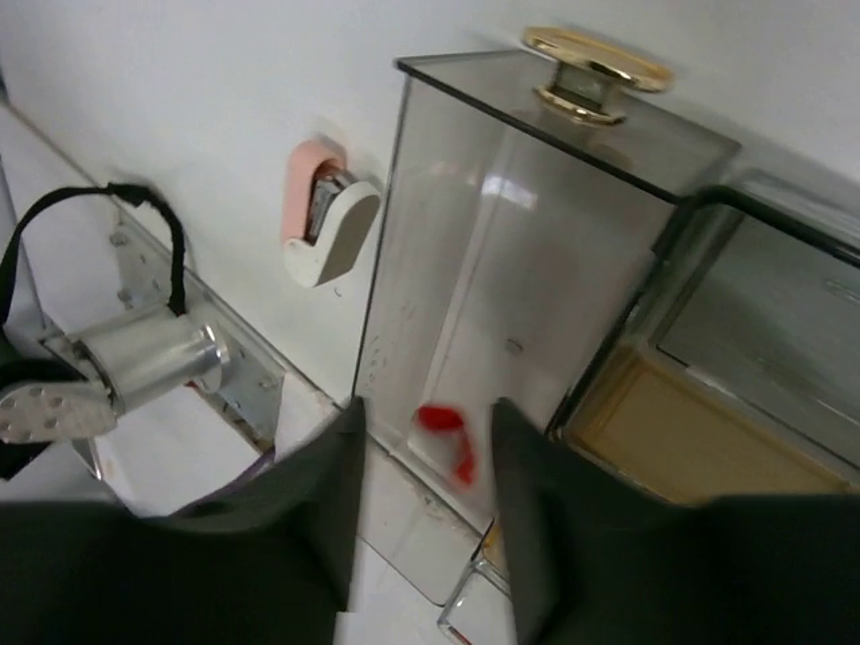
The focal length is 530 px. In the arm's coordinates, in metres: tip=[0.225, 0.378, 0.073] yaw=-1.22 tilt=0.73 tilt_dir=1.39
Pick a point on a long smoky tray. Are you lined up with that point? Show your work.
Long smoky tray: at (538, 200)
Where the gripper would land, going straight down: (564, 298)
Offset right in the picture ≈ -0.015 m
Offset up in the picture ≈ 0.037 m
Picture right, in the arm's axes = (cos(yaw), sin(yaw)) = (cos(-1.22), sin(-1.22)) = (0.344, -0.939)
Picture up, in the arm's axes = (-sin(yaw), cos(yaw)) = (0.939, 0.344)
Move = offset right × picture right + offset up × picture up = -0.015 × (0.344, -0.939) + 0.037 × (0.939, 0.344) = (0.030, 0.027) m
Target = tip + move = (0.225, 0.378) + (0.030, 0.027) = (0.255, 0.405) m
Distance to move = √(0.030² + 0.027²) = 0.040 m
Lined up (within 0.02 m)? 0.040 ≥ 0.02, so no
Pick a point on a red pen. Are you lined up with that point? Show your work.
Red pen: at (444, 441)
Where the gripper would land, going straight down: (564, 298)
Offset right in the picture ≈ -0.060 m
Offset up in the picture ≈ -0.105 m
Picture right, in the arm's axes = (cos(yaw), sin(yaw)) = (cos(-1.22), sin(-1.22)) = (0.344, -0.939)
Picture up, in the arm's axes = (-sin(yaw), cos(yaw)) = (0.939, 0.344)
Move = offset right × picture right + offset up × picture up = -0.060 × (0.344, -0.939) + (-0.105) × (0.939, 0.344) = (-0.119, 0.020) m
Target = tip + move = (0.225, 0.378) + (-0.119, 0.020) = (0.106, 0.398) m
Distance to move = √((-0.119)² + 0.020²) = 0.121 m
Lined up (within 0.02 m)? 0.121 ≥ 0.02, so no
